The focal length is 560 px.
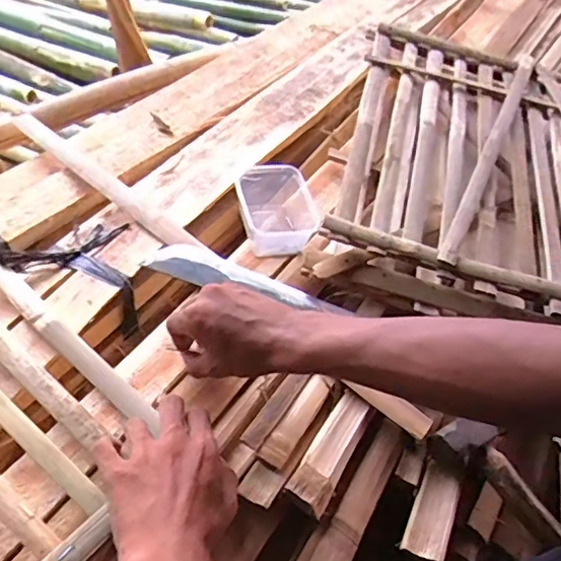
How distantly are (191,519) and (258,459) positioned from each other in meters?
0.124

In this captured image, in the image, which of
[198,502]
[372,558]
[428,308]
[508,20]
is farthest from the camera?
[508,20]

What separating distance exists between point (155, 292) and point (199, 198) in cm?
12.4

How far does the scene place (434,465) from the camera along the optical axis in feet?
1.677

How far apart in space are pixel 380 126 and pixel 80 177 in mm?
390

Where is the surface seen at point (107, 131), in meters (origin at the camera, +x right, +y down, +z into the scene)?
(-0.225, -0.192, 0.742)

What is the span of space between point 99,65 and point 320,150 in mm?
1194

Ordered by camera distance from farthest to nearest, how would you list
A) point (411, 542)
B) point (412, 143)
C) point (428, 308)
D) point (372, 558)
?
point (412, 143) → point (428, 308) → point (372, 558) → point (411, 542)

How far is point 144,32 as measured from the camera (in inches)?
89.44

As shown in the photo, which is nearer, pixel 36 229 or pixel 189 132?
pixel 36 229

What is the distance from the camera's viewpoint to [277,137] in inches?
31.17

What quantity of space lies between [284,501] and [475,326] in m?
0.227

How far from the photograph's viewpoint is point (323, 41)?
102.8 centimetres

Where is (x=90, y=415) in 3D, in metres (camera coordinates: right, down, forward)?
(-0.159, 0.113, 0.463)

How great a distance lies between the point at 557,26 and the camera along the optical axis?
1119mm

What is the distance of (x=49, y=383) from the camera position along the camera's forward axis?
0.472 m

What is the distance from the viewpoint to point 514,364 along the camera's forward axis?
33.8 centimetres

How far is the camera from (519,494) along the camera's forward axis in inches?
19.18

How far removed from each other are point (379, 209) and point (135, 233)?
0.878ft

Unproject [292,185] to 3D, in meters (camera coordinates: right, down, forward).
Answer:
(0.014, -0.111, 0.671)

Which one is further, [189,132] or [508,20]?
[508,20]

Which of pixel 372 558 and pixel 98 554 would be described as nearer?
pixel 98 554

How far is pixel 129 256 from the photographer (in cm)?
59.8
